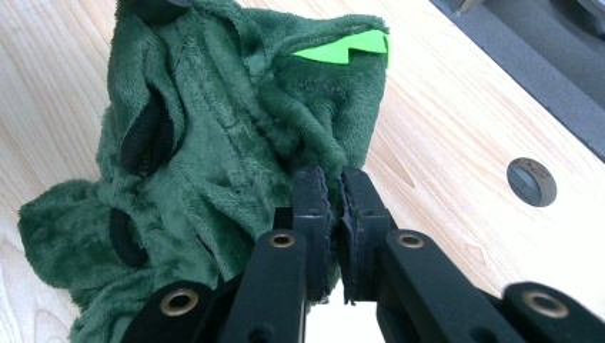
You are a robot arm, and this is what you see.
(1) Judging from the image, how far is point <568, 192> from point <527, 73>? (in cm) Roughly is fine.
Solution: The real-world distance between point <568, 192> and point <527, 73> is approximately 104 centimetres.
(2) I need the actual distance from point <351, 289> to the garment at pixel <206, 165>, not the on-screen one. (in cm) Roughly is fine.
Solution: distance from point <351, 289> to the garment at pixel <206, 165> is roughly 8 centimetres
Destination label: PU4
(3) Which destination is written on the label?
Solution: PU4
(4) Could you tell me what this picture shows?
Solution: A black two-fingered gripper is over a crumpled, fuzzy dark green garment with a bright green zigzag trim, lying on a light wood-grain surface.
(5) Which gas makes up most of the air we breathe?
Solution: Nitrogen
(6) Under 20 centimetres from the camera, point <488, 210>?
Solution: No
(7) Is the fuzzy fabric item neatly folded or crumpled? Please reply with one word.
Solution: Crumpled
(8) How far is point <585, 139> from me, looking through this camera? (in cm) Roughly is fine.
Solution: The distance between the lens and point <585, 139> is 100 centimetres.
